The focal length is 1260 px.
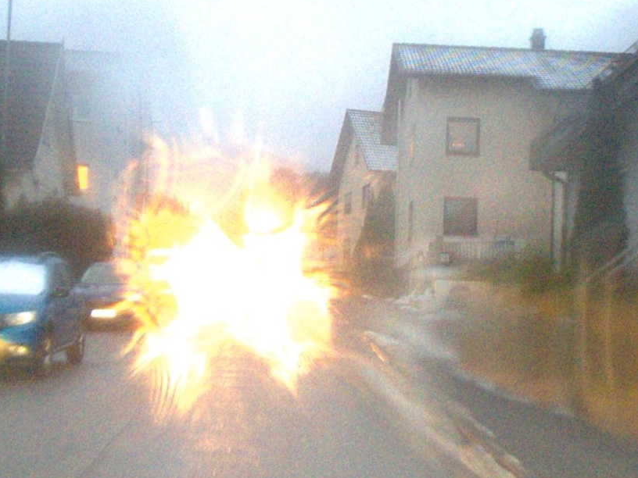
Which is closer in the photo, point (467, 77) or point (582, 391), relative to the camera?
point (582, 391)

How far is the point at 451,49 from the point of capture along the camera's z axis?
49.0 metres

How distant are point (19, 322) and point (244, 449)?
6.46m

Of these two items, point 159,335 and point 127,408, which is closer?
point 127,408

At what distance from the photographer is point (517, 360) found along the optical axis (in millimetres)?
19078

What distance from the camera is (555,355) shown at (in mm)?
18451

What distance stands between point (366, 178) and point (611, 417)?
65.9m

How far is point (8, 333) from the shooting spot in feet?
52.1

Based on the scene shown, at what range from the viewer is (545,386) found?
15198 millimetres

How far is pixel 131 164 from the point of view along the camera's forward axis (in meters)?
62.8

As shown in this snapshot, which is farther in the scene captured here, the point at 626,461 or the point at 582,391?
the point at 582,391

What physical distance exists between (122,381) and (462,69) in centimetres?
3156

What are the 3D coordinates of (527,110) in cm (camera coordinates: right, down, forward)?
(754, -443, 4581)

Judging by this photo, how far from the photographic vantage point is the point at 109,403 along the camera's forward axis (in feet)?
44.9

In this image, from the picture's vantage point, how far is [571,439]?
35.2ft

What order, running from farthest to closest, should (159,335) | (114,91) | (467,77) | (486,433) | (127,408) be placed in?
(114,91) > (467,77) > (159,335) > (127,408) > (486,433)

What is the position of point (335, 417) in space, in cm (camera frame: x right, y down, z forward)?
(16, 170, 1259)

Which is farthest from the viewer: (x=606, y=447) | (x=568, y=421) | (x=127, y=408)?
(x=127, y=408)

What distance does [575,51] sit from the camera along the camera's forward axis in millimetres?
49772

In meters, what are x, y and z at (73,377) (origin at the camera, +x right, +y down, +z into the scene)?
(-3.28, 1.76, 16.78)

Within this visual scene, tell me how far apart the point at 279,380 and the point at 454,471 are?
7.27 meters

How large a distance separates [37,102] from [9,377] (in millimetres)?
28140

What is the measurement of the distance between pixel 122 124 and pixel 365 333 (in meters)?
32.9
